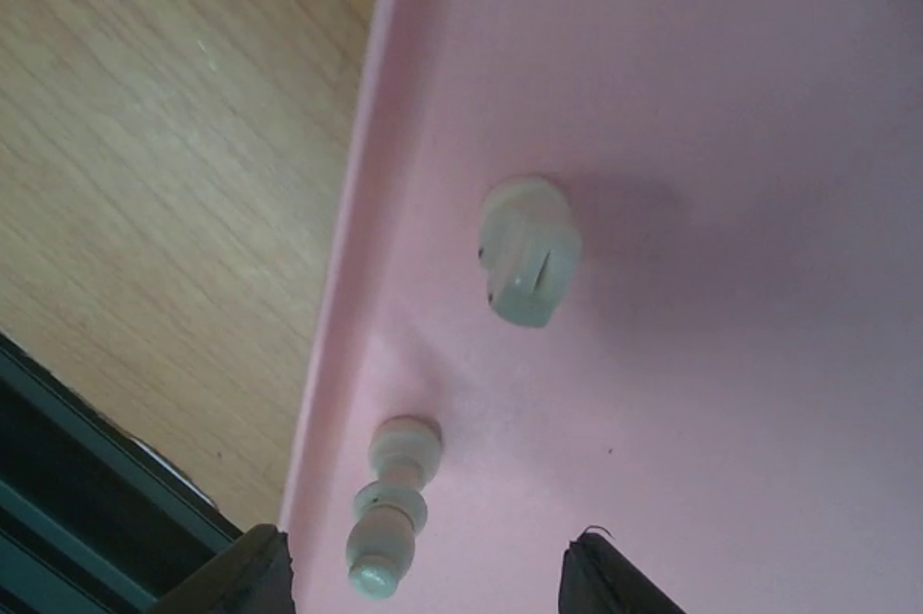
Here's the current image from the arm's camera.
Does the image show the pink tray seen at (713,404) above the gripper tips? yes
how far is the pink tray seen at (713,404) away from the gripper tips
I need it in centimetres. 7.3
